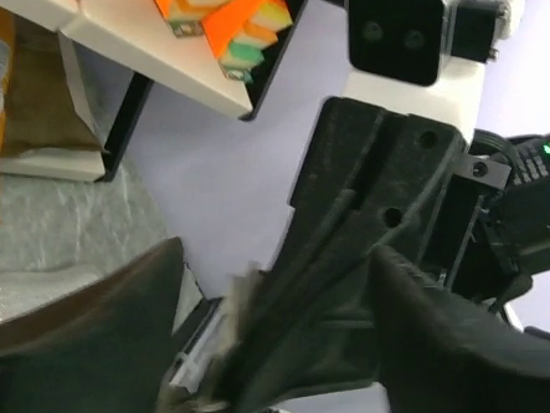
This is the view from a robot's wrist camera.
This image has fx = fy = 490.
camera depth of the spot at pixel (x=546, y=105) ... 59 centimeters.
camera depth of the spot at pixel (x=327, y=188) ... 17 centimeters.
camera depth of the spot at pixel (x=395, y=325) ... 12 centimeters.
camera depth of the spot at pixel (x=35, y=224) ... 51 centimeters.
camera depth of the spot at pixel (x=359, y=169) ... 18 centimeters.
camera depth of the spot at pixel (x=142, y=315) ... 11 centimeters.
